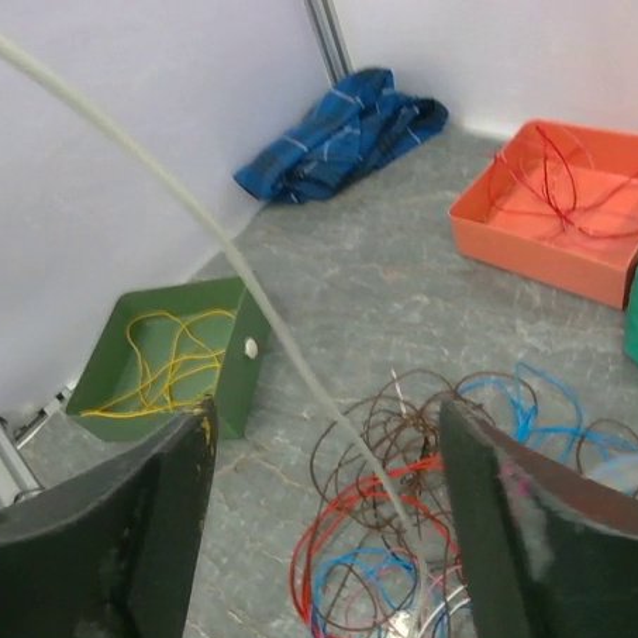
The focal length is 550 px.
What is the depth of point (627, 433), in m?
0.453
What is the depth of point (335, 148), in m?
0.754
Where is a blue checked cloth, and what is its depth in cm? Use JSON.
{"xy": [364, 126], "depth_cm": 76.3}
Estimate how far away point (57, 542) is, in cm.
6.5
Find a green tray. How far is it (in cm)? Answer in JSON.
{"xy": [110, 372], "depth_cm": 67.5}
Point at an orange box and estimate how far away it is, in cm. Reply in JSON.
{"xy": [568, 207], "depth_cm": 62.1}
